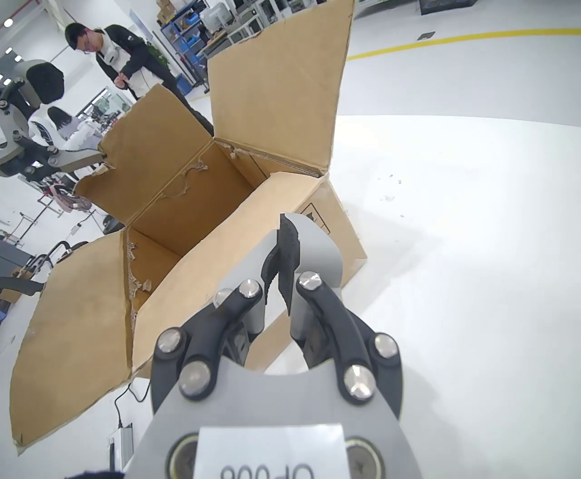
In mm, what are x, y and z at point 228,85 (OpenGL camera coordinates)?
(-76, 196, -292)

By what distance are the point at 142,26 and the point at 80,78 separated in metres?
2.033

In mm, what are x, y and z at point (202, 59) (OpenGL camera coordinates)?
(-1834, 3799, -4711)

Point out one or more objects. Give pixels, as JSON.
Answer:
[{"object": "white label", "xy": [270, 449]}]

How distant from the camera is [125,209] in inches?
14.91

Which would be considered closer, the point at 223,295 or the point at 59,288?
the point at 223,295

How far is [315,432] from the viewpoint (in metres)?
0.051

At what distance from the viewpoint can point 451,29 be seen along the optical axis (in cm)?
154.5

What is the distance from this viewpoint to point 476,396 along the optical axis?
6.64 inches

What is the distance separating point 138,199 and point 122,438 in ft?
4.400

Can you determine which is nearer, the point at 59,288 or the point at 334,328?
the point at 334,328

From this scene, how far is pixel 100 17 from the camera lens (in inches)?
184.56

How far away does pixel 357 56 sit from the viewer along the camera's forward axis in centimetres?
205.3

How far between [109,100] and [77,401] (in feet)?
24.342

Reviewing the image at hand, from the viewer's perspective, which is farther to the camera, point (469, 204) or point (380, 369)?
point (469, 204)

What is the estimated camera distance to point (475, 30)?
1.399 metres

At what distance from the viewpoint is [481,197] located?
0.256 meters

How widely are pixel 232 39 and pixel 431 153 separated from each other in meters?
5.709
